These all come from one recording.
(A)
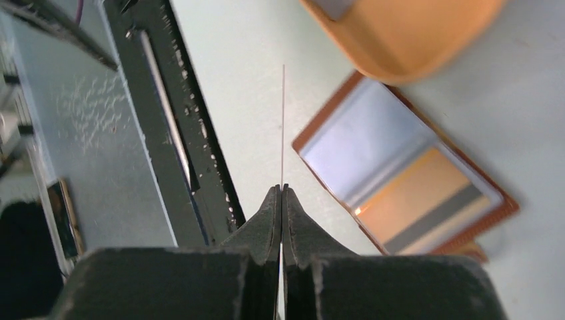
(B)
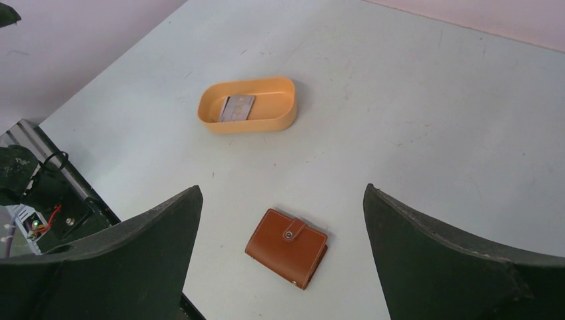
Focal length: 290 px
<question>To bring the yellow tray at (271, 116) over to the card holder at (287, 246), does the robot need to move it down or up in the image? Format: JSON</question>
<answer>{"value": "down"}</answer>
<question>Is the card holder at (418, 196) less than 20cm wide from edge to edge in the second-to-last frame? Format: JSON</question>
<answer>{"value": true}</answer>
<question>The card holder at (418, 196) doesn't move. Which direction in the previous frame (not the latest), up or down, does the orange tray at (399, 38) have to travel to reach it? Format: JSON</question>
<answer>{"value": "down"}</answer>
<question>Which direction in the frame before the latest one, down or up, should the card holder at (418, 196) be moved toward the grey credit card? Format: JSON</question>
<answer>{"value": "up"}</answer>
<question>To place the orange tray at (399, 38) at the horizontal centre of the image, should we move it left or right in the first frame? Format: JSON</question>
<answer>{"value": "left"}</answer>
